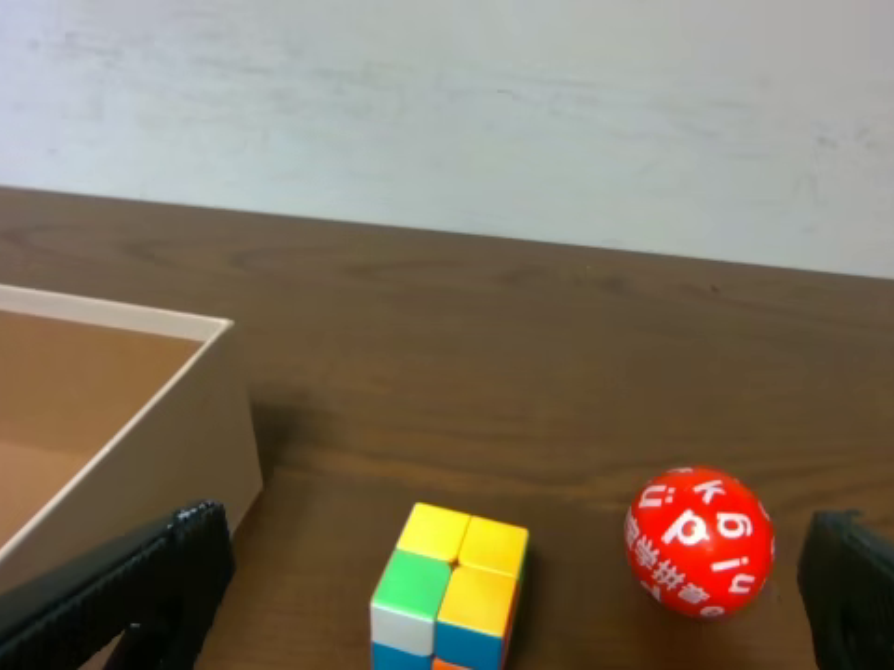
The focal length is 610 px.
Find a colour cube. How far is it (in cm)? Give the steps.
Position in the image: (447, 592)
Endpoints: (379, 582), (514, 609)
Span in the image = sqrt((514 - 379)**2 + (609 - 582)**2) = 138 px
True span ~ 4.9 cm
Distance = focal length * true span / span in the image = 610 * 4.9 / 138 = 21.7 cm
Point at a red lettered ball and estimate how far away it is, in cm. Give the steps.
Position in the image: (701, 546)
Endpoints: (649, 591), (749, 491)
Span in the image = sqrt((749 - 649)**2 + (591 - 491)**2) = 141 px
True span ~ 6.0 cm
Distance = focal length * true span / span in the image = 610 * 6.0 / 141 = 26.0 cm
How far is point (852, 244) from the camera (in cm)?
60.4
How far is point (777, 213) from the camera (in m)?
0.59
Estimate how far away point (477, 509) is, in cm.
31.5
